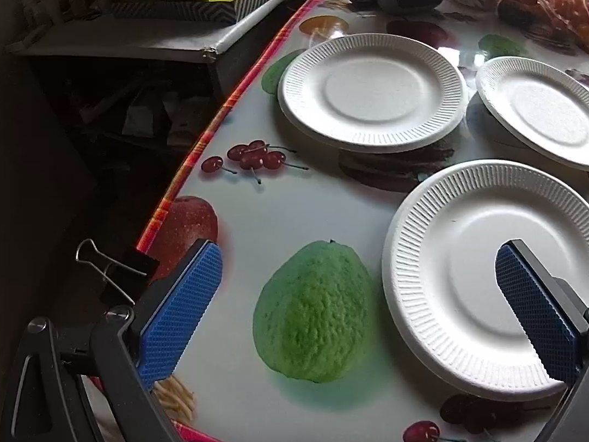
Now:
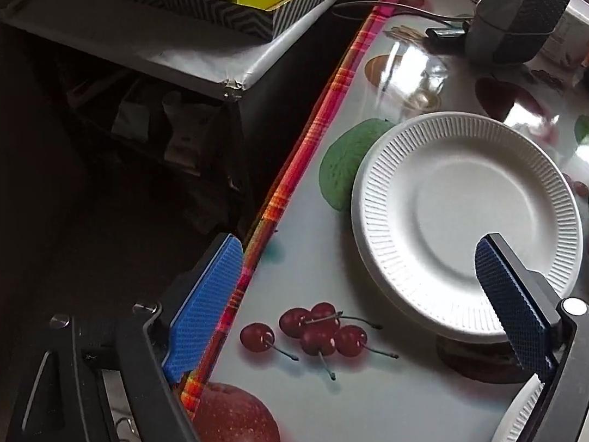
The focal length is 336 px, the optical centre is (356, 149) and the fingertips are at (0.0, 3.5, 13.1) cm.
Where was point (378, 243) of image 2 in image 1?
[295, 104]
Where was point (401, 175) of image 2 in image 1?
[315, 71]
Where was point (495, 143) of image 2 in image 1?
[390, 47]
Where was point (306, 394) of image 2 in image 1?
[239, 195]
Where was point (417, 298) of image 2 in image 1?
[323, 130]
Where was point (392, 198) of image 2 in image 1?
[307, 82]
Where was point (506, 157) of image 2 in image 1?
[400, 54]
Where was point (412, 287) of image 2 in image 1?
[320, 125]
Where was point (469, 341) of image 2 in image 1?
[364, 151]
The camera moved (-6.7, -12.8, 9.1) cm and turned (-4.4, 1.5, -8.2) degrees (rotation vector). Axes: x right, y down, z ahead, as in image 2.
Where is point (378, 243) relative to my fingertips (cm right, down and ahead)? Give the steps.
In image 1: (295, 104)
Lens distortion: small
With the camera's turn undone = (295, 104) rotated by (4.4, -1.5, 8.2) degrees = (294, 68)
Parallax in y = 68 - 243 = -175 px
Pixels from centre = 68 - 149 = -81 px
Depth = (focal length · move down - pixels from centre · move ahead) / parallax = (336 · (-12.8) - (-81) · 9.1) / (-175) = (-4300.8 - (-737.1)) / (-175) = -3563.7 / (-175) = 20.4 cm
Right of the camera ≈ 1.4 cm
Down from the camera ≈ 5.9 cm
From the fingertips = (right, down, depth) - fingertips = (1.4, 5.9, 20.4) - (0.0, 3.5, 13.1) = (1.4, 2.4, 7.3) cm
Between the fingers? no
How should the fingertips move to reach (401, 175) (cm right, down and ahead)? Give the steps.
In image 1: (315, 71)
Lens distortion: small
With the camera's turn undone = (315, 71) rotated by (4.4, -1.5, 8.2) degrees = (319, 37)
Parallax in y = 37 - 175 = -138 px
Pixels from centre = 37 - 149 = -112 px
Depth = (focal length · move down - pixels from centre · move ahead) / parallax = (336 · (-12.8) - (-112) · 9.1) / (-138) = (-4300.8 - (-1019.2)) / (-138) = -3281.6 / (-138) = 23.8 cm
Right of the camera = (x - centre x) · depth / focal length = (401 - 356) · 23.8 / 336 = 3.2 cm
Down from the camera = (y - centre y) · depth / focal length = (175 - 149) · 23.8 / 336 = 1.8 cm
From the fingertips = (right, down, depth) - fingertips = (3.2, 1.8, 23.8) - (0.0, 3.5, 13.1) = (3.2, -1.7, 10.7) cm
Between the fingers? no
